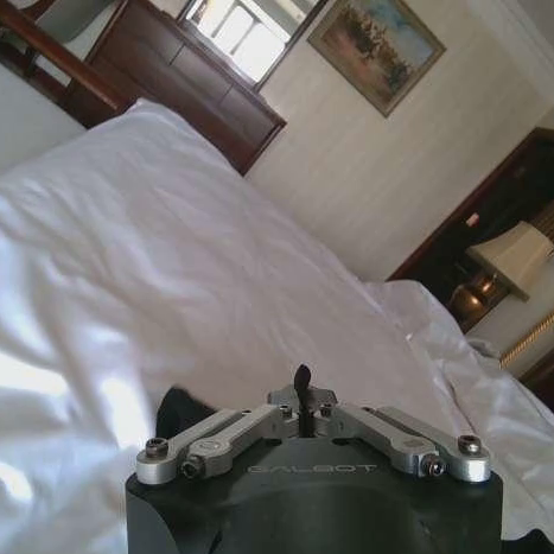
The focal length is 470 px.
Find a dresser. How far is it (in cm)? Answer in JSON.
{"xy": [145, 53], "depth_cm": 272.9}
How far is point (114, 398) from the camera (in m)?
0.33
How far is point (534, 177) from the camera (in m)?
3.54
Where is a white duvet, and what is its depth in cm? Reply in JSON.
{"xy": [108, 273], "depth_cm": 47.5}
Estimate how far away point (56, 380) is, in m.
0.30
